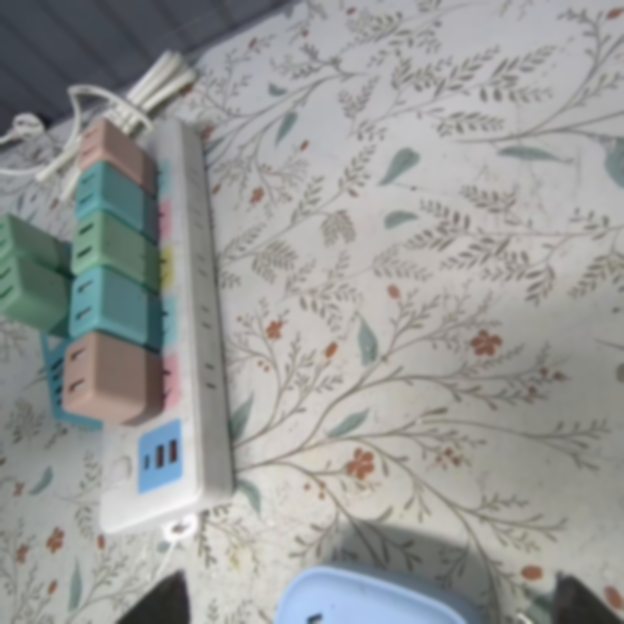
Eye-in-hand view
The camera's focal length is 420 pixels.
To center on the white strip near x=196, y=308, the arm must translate left.
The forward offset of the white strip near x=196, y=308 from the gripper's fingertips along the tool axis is 203 millimeters.
